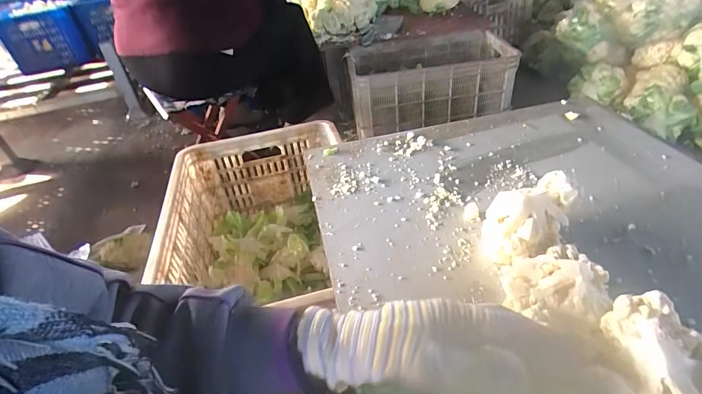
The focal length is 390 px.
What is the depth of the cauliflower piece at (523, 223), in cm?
48.0
